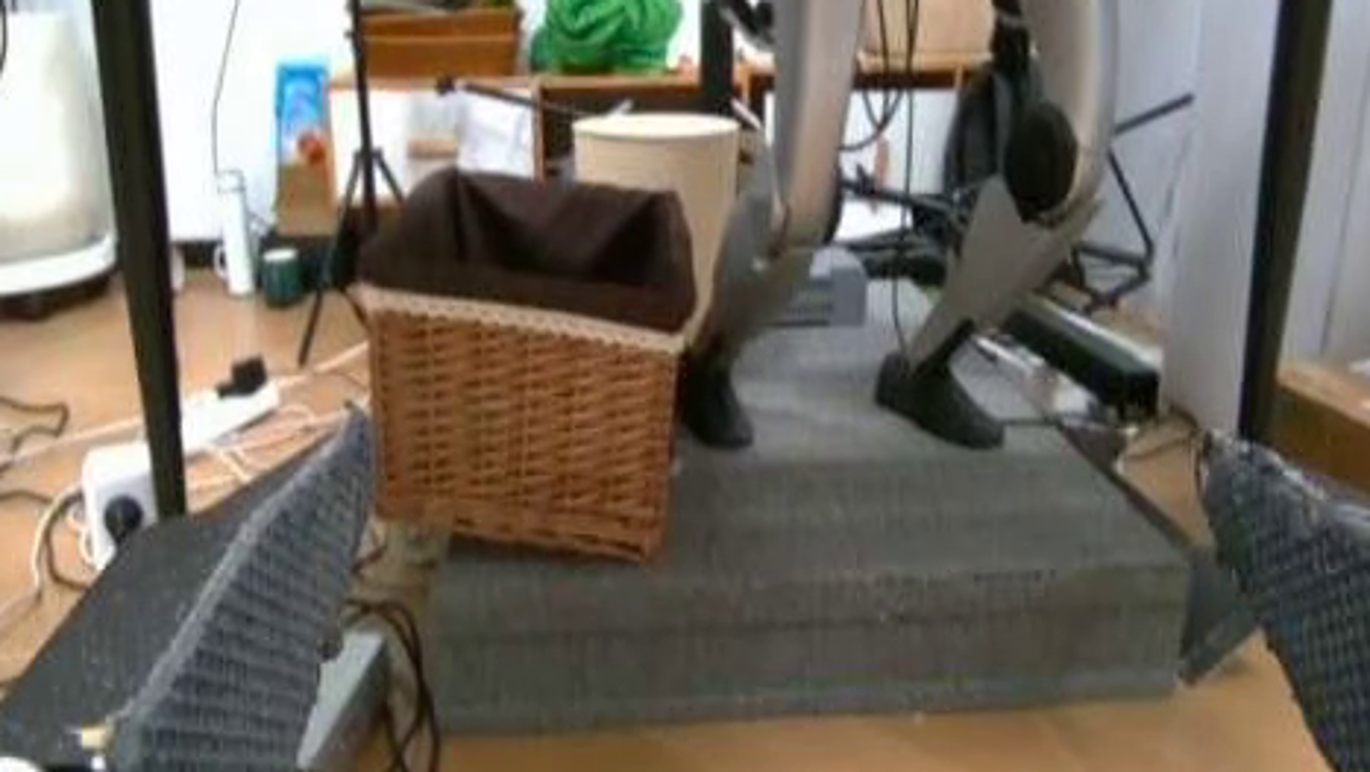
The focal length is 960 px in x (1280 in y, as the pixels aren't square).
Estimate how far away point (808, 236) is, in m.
1.016
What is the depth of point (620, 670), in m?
0.930
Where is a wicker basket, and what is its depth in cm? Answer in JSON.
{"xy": [526, 421], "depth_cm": 92.8}
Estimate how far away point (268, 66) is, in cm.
242.5
